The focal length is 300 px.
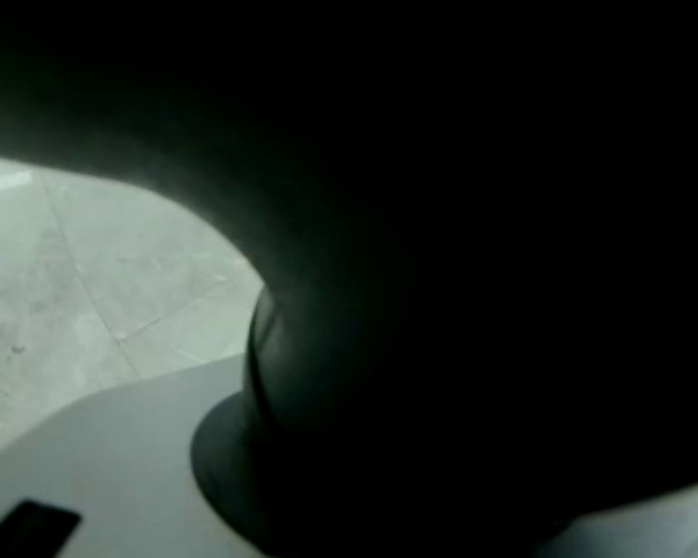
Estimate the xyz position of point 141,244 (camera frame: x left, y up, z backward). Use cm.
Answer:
(34.9, 3.9, -48.2)

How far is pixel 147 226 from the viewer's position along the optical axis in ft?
1.64

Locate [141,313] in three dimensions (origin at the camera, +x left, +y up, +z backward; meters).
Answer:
(0.311, -0.066, -0.445)

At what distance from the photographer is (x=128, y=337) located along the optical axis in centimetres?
42.1

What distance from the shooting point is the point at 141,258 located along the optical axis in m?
0.47

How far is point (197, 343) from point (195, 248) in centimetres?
17.0

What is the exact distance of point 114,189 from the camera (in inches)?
18.74

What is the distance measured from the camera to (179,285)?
1.652 ft

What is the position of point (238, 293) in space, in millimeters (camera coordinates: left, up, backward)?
(200, -31, -571)

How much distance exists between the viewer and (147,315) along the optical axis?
0.45 m

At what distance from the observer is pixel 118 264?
17.53 inches

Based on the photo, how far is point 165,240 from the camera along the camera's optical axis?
0.52 metres

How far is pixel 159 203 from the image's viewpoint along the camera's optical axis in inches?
20.81
